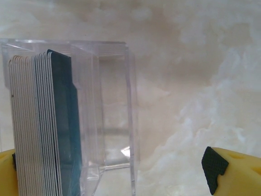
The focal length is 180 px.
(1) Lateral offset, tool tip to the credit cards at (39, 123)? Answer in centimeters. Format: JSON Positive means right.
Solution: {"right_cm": -3.2}
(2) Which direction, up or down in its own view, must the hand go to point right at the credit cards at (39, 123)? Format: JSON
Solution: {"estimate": "up"}
